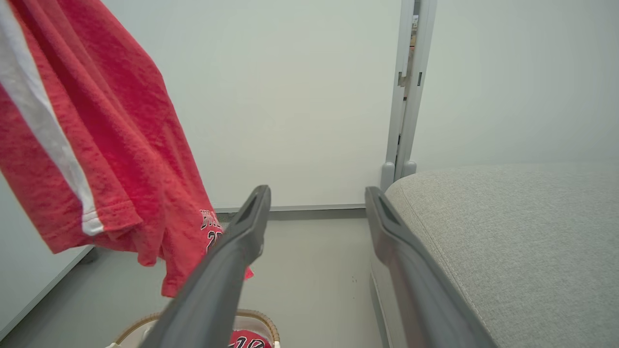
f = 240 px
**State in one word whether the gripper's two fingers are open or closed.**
Open

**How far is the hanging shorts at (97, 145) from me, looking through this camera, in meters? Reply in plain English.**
Somewhere near 0.165 m.

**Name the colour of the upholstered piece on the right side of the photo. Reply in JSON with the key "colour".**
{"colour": "light grey"}

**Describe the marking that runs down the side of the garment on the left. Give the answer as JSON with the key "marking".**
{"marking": "white stripe"}

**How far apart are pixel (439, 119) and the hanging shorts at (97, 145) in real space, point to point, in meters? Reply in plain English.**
Looks like 0.754 m.

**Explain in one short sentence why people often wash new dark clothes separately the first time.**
The loose dye can run and stain other clothes.

